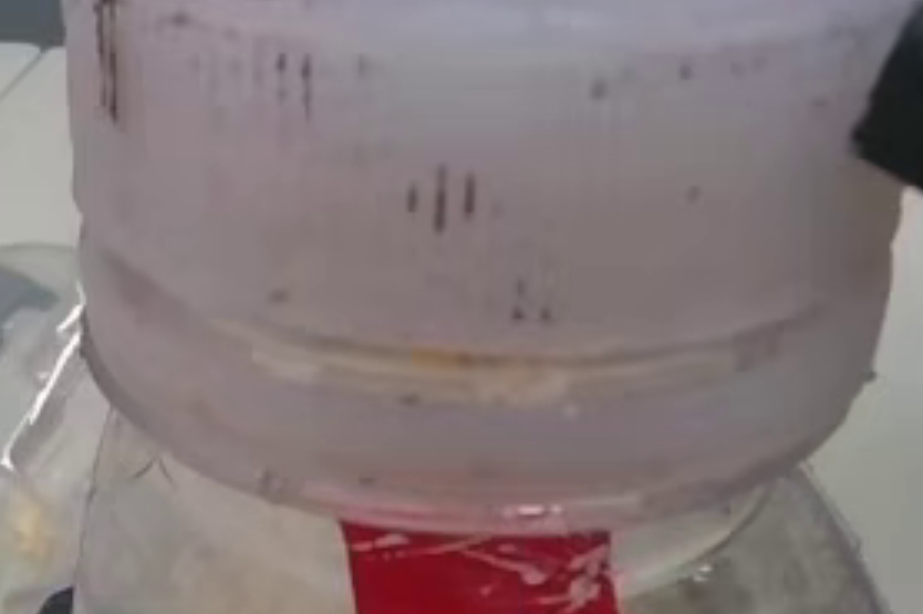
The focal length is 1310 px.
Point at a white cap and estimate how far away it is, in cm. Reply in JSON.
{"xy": [486, 227], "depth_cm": 5.3}
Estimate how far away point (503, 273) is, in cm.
5.4
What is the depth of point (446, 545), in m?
0.058
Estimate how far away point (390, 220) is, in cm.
5.3
